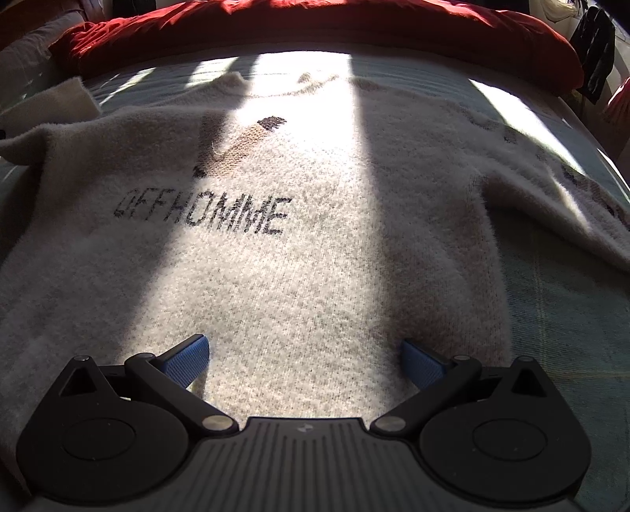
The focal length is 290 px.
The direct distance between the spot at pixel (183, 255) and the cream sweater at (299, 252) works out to 7.8 centimetres.
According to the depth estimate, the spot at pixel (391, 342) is 14.7 centimetres from the camera.
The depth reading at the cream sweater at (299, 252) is 18.2 centimetres.
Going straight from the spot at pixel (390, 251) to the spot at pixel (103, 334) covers 19.0 centimetres.
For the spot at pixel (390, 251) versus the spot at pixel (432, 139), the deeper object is the spot at pixel (432, 139).
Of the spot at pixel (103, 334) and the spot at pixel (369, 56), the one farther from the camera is the spot at pixel (369, 56).
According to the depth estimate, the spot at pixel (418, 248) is 17.5 centimetres from the camera.
